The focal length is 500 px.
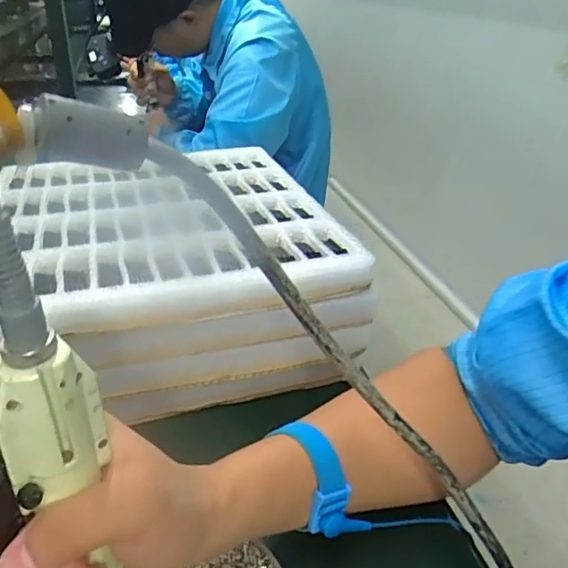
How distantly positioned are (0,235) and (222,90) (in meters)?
0.726

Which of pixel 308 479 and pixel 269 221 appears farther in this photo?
pixel 269 221

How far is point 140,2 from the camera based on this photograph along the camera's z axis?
2.423 feet

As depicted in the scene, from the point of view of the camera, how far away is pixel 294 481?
302 millimetres

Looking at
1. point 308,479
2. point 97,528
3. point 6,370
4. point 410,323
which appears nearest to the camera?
point 6,370

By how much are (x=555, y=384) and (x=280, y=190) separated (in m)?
0.333

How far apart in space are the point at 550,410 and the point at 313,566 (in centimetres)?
17.9

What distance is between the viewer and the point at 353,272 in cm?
43.1

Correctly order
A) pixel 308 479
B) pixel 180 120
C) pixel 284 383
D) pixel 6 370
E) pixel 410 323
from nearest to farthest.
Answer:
pixel 6 370, pixel 308 479, pixel 284 383, pixel 180 120, pixel 410 323

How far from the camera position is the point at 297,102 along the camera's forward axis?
90.0 cm

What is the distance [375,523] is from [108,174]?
46.4 cm

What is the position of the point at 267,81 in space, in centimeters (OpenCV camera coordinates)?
(-2.7, -32.5, 79.1)

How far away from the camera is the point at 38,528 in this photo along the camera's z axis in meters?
0.197

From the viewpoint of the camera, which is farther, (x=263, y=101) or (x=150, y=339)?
(x=263, y=101)

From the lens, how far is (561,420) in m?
0.312

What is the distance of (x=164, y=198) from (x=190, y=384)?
20.6 cm

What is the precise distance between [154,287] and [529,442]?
0.285 metres

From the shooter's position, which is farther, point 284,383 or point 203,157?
point 203,157

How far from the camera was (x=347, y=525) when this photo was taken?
12.60 inches

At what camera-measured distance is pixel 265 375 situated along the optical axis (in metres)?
0.446

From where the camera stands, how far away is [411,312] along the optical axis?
6.214ft

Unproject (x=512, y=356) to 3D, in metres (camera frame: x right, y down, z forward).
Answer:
(0.142, 0.045, 0.334)

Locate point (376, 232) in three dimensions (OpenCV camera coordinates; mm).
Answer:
(368, -212, 2080)
